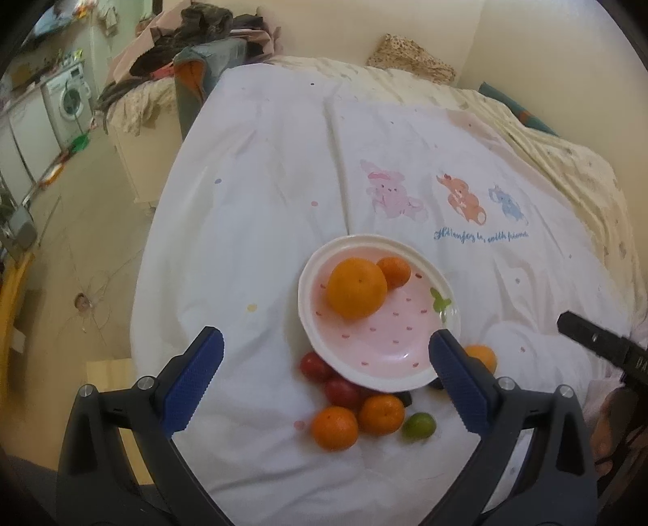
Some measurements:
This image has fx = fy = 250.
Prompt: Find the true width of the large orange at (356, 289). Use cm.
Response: 6.0 centimeters.

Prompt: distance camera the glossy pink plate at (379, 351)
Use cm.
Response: 25.3 centimeters.

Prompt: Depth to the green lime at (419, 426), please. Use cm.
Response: 18.6 centimeters.

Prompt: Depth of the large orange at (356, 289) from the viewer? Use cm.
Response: 23.9 centimeters.

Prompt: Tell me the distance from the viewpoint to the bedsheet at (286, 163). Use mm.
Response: 396 millimeters.

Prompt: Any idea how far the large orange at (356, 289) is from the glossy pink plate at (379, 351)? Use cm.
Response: 7.7 centimeters.

